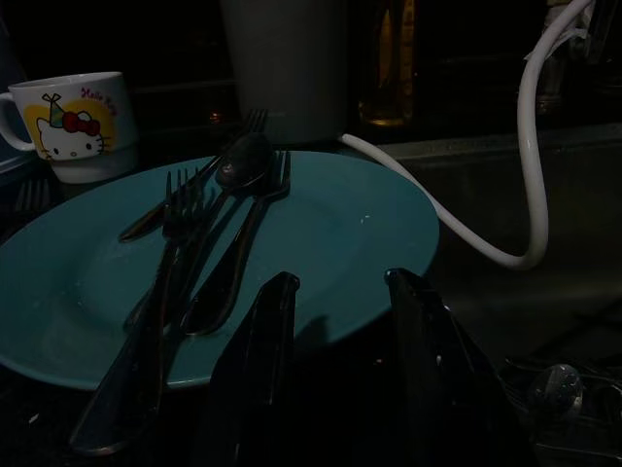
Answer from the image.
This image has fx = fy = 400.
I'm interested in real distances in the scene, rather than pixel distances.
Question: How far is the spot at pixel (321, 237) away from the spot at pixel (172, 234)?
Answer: Approximately 0.081 m.

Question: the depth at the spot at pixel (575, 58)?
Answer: Approximately 0.404 m.

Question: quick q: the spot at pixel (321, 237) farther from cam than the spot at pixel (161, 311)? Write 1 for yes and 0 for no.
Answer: 1

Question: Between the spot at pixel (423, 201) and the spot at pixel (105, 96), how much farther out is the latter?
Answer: Approximately 0.122 m.

